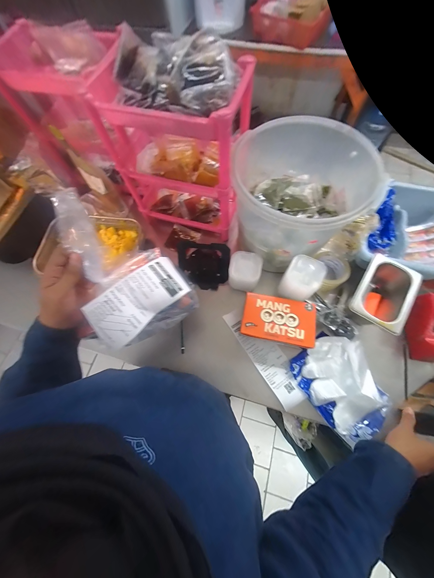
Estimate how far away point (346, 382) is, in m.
0.455
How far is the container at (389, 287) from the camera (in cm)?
51.0
